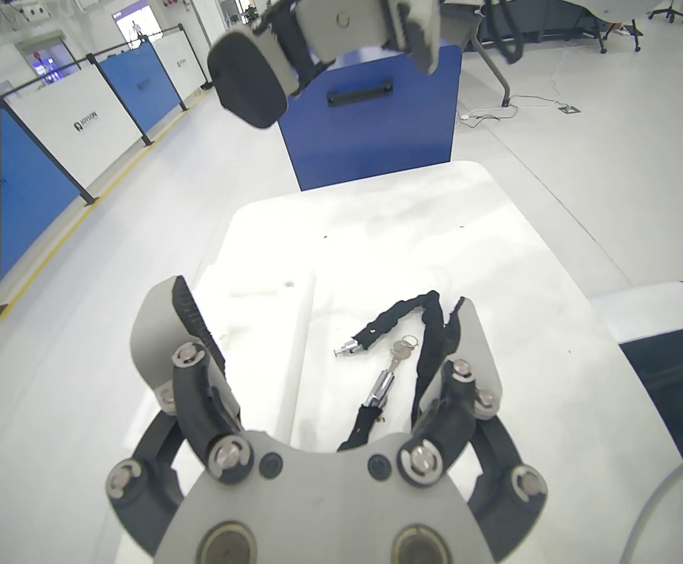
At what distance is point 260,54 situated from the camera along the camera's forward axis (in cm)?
15.6

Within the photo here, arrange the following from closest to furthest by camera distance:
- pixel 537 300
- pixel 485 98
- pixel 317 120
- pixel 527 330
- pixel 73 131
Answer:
pixel 527 330, pixel 537 300, pixel 317 120, pixel 485 98, pixel 73 131

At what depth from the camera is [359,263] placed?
450mm

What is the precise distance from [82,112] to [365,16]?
4043 mm

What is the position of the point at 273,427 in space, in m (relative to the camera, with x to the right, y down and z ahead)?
(-0.057, 0.151, 0.270)

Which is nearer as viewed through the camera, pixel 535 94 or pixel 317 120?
pixel 317 120

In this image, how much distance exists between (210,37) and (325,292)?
247.49 inches

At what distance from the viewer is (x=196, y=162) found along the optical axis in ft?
8.567

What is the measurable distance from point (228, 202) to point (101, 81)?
2.783 meters

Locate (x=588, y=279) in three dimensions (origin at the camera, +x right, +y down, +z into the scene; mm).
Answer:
(1053, -29, 959)

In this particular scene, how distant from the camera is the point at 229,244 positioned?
1.871ft

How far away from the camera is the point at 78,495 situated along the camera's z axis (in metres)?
0.842

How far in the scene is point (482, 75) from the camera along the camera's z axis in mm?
2437

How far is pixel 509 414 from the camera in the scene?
262 millimetres

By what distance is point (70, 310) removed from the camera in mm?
1555

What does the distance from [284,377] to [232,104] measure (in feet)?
0.899

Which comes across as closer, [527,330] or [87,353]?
[527,330]

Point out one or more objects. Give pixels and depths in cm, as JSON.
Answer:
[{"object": "tray", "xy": [256, 299], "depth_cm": 40.5}]
